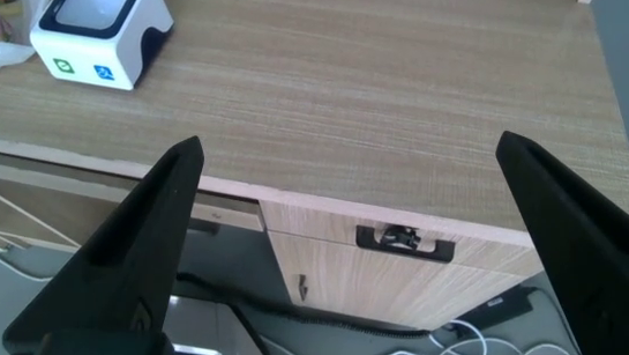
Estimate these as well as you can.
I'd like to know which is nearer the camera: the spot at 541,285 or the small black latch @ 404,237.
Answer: the small black latch @ 404,237
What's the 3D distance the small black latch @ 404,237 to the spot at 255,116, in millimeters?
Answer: 198 mm
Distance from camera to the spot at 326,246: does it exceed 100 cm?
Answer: no
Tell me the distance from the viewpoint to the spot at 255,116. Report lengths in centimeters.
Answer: 38.4 cm
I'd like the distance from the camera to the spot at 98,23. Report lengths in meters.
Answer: 0.369 m
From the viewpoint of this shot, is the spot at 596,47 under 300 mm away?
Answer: no
